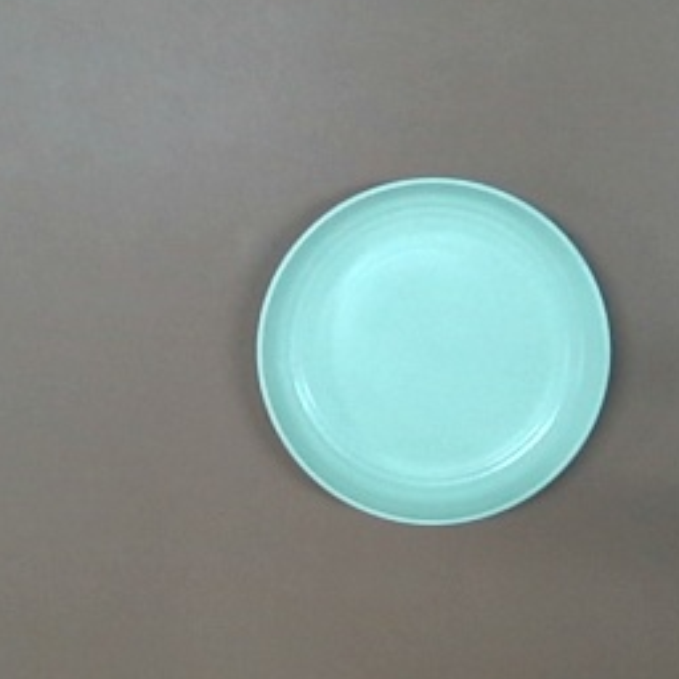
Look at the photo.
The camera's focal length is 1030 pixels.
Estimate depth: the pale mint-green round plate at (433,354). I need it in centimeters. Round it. 61 cm
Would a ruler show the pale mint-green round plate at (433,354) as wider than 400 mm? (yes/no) No
